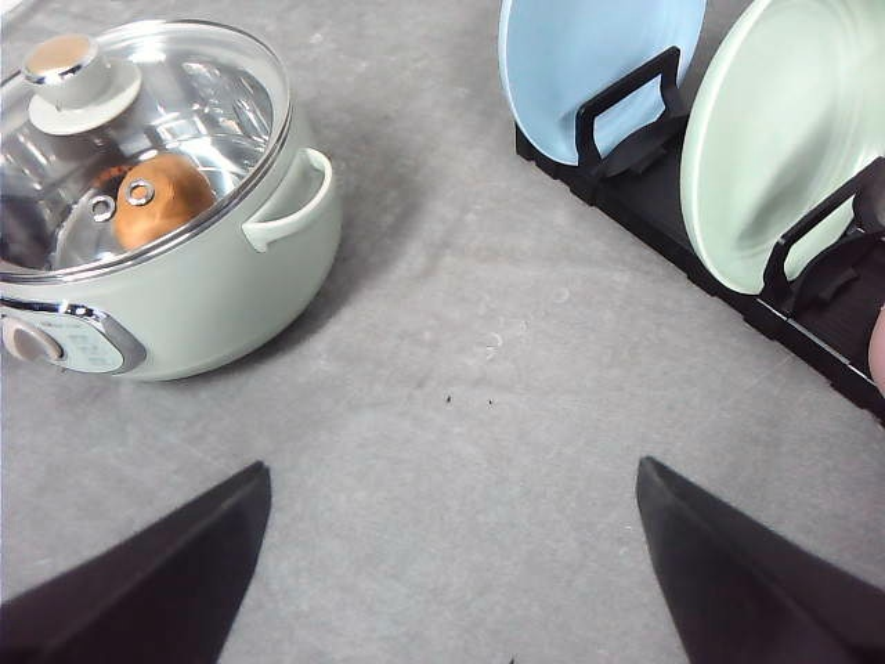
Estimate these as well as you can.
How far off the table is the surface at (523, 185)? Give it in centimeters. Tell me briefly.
Its height is 0.0 cm.
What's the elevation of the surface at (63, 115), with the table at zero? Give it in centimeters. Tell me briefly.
Its height is 16.8 cm.
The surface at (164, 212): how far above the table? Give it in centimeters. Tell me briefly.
Its height is 9.6 cm.
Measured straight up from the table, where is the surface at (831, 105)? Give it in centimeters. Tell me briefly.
Its height is 8.9 cm.
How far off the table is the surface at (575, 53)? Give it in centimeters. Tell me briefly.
Its height is 8.8 cm.
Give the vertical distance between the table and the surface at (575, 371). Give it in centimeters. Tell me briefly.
It's 0.0 cm up.
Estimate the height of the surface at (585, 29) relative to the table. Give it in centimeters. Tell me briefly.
Its height is 10.0 cm.
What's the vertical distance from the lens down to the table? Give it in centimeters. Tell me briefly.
It's 38.6 cm up.
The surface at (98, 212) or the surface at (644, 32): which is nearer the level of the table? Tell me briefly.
The surface at (98, 212) is lower.
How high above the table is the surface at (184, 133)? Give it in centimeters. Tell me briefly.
It's 6.7 cm up.
